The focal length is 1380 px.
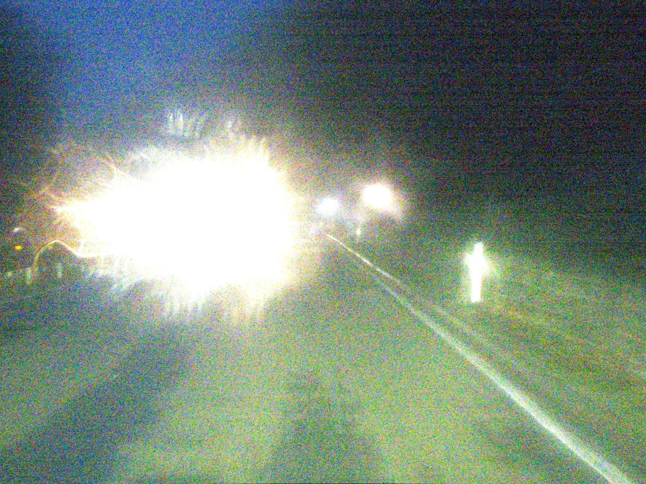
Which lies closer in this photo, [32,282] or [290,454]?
[290,454]

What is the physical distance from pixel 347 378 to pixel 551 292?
200 inches

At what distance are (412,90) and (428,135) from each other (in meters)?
8.26

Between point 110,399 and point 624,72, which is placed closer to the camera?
point 110,399

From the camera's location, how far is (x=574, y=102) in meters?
32.2

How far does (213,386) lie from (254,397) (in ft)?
2.43

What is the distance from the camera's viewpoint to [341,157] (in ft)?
198

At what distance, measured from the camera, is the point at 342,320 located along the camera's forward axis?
66.0 feet

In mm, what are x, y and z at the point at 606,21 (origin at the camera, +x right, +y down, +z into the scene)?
(4996, -3856, 24367)

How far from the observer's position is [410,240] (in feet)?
198

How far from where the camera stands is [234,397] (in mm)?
11621

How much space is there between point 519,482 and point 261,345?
26.3 ft

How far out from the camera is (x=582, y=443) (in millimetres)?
9459

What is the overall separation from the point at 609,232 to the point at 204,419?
5557mm

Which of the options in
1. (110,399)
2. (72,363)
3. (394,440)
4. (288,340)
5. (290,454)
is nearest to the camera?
(290,454)

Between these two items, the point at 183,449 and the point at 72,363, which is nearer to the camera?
the point at 183,449

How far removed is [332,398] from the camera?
11.7 meters

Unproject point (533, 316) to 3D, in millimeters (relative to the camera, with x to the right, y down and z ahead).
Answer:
(2728, 962, 17949)

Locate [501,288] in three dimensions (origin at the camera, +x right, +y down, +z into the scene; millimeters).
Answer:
(2799, 726, 21681)

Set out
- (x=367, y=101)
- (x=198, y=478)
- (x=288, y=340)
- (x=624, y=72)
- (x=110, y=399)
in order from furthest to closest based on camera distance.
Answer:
(x=367, y=101) → (x=624, y=72) → (x=288, y=340) → (x=110, y=399) → (x=198, y=478)

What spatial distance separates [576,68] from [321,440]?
2167cm

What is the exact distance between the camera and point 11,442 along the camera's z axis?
9.41m

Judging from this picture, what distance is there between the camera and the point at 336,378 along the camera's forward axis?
12.9m
